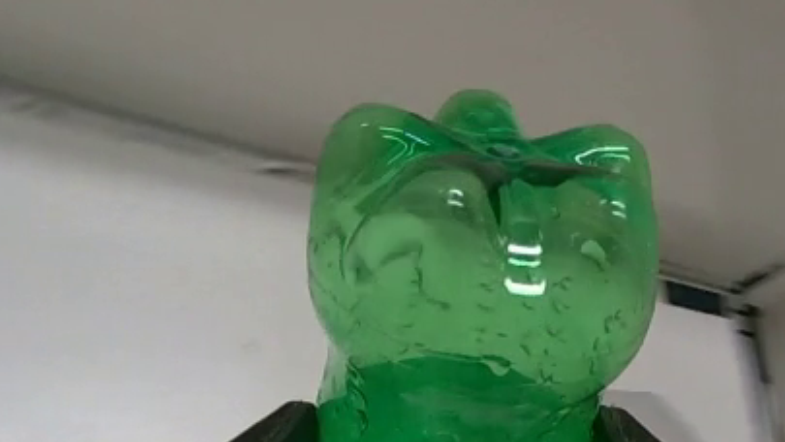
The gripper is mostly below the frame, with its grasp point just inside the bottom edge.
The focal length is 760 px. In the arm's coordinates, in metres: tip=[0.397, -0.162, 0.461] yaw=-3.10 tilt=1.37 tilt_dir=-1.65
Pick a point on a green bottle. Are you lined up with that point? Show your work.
Green bottle: at (481, 256)
Spot straight below the gripper: (454, 422)
Error right in the image ≈ -0.021 m (measured in the arm's xy plane; from this camera angle, the point appears right of the landing spot)
Error up in the image ≈ 0.008 m
Image right, in the arm's axes = (cos(yaw), sin(yaw)) = (cos(-3.10), sin(-3.10)) = (-0.999, -0.042)
Image up, in the arm's axes = (-sin(yaw), cos(yaw)) = (0.042, -0.999)
Move = error right × image right + error up × image up = -0.021 × (-0.999, -0.042) + 0.008 × (0.042, -0.999) = (0.021, -0.007) m
Goal = tip + move = (0.397, -0.162) + (0.021, -0.007) = (0.418, -0.169) m
Distance to move = √(0.021² + (-0.007)²) = 0.022 m
Lined up (within 0.02 m)? 0.022 ≥ 0.02, so no
